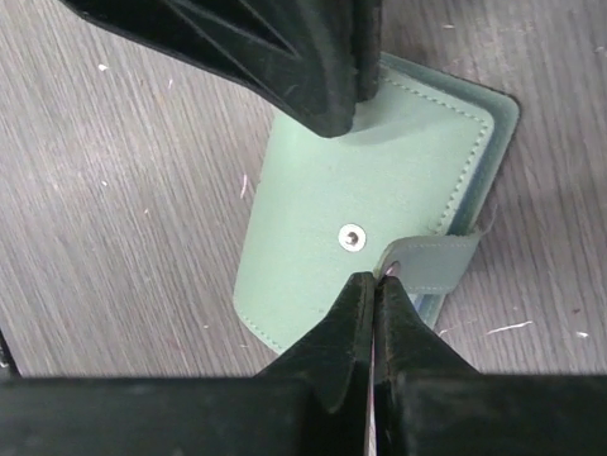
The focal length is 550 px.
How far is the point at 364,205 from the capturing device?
0.562ft

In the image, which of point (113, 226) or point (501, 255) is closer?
point (501, 255)

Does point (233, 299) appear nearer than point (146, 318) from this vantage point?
Yes

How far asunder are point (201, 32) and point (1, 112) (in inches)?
6.67

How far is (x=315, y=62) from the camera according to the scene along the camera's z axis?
128 millimetres

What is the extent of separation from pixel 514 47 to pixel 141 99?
14.7cm

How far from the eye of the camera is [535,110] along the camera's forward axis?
0.16 m

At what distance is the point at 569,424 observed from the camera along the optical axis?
3.0 cm

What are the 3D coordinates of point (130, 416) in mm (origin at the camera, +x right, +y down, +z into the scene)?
(-10, 11, 35)

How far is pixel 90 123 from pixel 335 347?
191mm

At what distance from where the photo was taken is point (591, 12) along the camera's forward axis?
0.15 metres

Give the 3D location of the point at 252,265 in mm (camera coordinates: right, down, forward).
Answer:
(-17, 13, 203)

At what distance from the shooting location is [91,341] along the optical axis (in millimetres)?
288

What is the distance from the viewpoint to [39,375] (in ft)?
1.03

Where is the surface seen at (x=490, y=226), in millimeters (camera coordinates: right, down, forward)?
(64, -1, 181)

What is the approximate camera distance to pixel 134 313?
0.27 metres

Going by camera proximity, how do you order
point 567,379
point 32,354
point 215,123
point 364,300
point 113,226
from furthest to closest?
point 32,354, point 113,226, point 215,123, point 364,300, point 567,379

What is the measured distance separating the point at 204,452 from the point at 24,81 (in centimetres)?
26.1

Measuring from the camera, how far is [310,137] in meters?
0.18

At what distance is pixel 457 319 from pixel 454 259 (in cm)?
4.5

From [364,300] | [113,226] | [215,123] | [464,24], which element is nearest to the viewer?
[364,300]

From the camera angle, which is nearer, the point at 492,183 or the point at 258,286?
the point at 492,183

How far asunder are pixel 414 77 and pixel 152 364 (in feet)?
0.61
